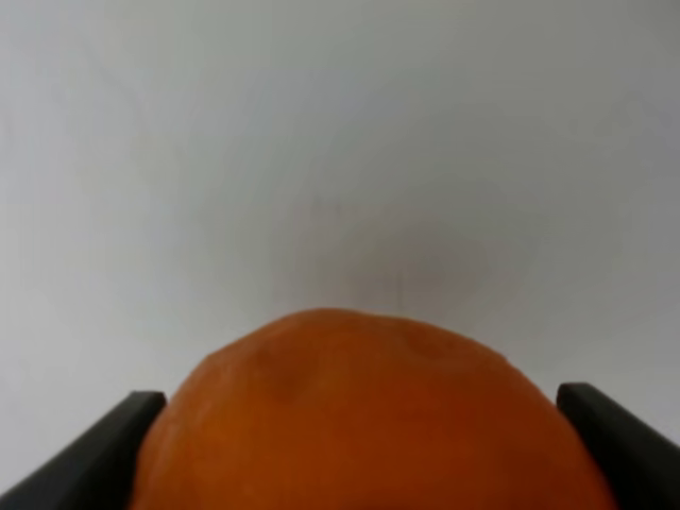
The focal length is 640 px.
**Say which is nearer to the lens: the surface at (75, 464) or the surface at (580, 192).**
the surface at (75, 464)

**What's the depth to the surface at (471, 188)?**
16.1 centimeters

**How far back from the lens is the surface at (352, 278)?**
16.7 centimeters

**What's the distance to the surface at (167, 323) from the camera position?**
16.8 centimeters

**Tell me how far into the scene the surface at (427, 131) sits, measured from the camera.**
15.5 centimeters

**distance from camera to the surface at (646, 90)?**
15.6 centimeters

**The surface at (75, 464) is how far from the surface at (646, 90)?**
14.6 centimeters

